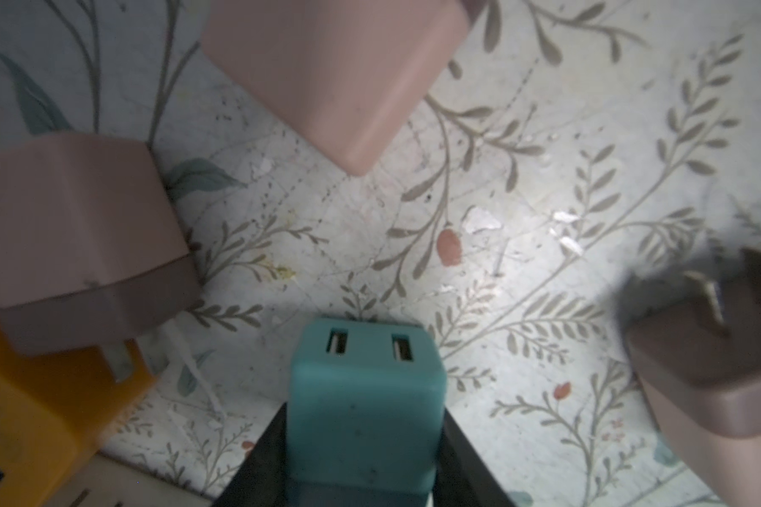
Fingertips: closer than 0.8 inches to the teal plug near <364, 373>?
Nope
